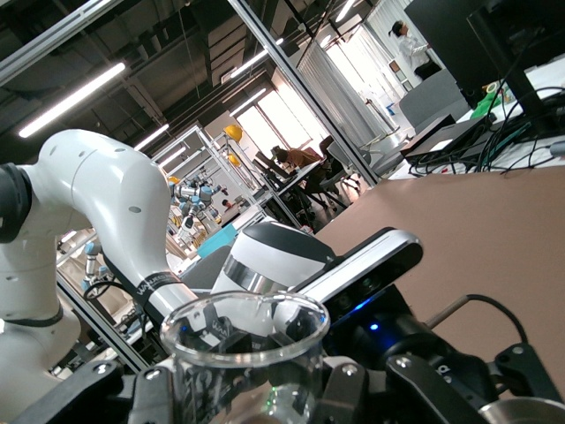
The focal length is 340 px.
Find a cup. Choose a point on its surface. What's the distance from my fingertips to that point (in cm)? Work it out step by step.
Where the fingertips would meet: at (262, 337), depth ≈ 16.4 cm
Cup: at (245, 384), depth ≈ 9.9 cm
Forward = object depth - fingertip depth = 9.9 - 16.4 = -6.5 cm
Right of the fingertips ≈ 0.0 cm
Down from the fingertips ≈ -1.0 cm
Straight-line distance = sqrt(forward^2 + right^2 + down^2) = sqrt((-6.5)^2 + 0.0^2 + (-1.0)^2) = 6.6 cm
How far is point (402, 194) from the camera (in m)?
1.098
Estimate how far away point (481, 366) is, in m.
0.173
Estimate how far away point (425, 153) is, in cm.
116.0
